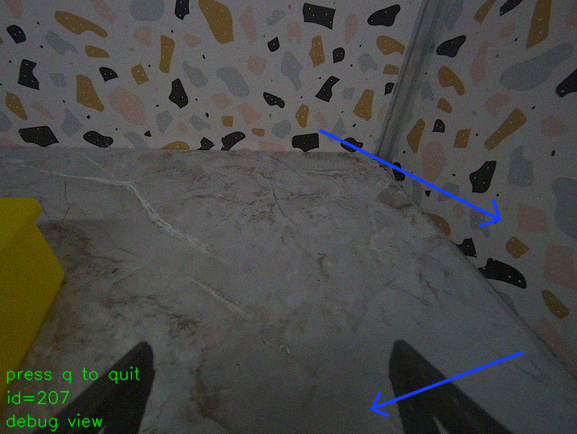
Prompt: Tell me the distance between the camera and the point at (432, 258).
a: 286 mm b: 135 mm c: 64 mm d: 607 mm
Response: a

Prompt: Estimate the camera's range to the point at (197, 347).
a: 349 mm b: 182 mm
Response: b

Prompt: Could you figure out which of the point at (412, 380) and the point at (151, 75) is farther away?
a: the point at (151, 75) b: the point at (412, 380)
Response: a

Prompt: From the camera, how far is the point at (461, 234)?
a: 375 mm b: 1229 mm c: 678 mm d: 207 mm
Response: a

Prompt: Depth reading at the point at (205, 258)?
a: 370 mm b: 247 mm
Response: b

